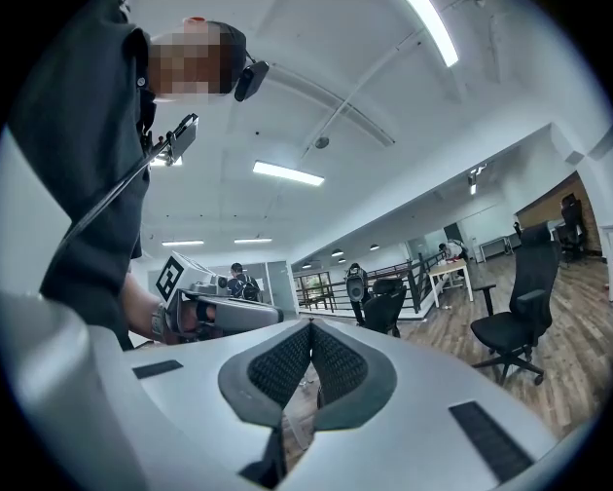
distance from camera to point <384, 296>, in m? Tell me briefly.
Roughly 1.03 m.
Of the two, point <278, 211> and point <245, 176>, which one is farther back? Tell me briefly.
Point <278, 211> is further.
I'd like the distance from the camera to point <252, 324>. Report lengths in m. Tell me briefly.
Roughly 0.15 m.
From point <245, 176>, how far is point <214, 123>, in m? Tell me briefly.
~1.35 m
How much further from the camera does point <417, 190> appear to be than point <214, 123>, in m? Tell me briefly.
The gap is 0.45 m.
